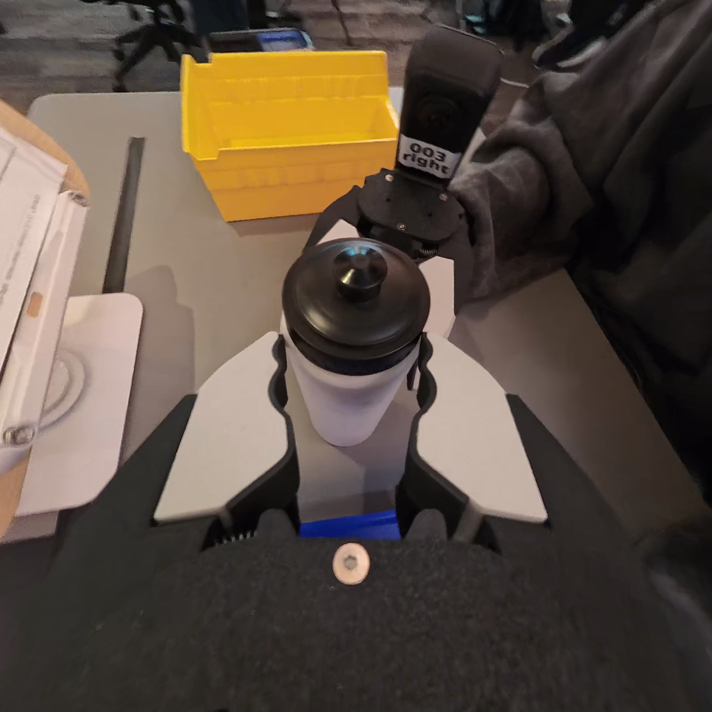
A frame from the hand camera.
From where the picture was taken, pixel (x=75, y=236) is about 22.3 centimetres away.
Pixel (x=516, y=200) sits 34.5 centimetres from the camera.
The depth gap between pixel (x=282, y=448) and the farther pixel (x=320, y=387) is 7.2 centimetres.
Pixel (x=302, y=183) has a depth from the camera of 37.8 centimetres.
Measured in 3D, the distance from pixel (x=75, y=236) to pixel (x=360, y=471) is 30.1 centimetres.
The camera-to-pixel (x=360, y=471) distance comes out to 29.0 centimetres.
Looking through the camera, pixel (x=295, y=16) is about 214.1 centimetres away.
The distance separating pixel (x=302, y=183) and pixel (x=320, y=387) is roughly 33.5 centimetres.
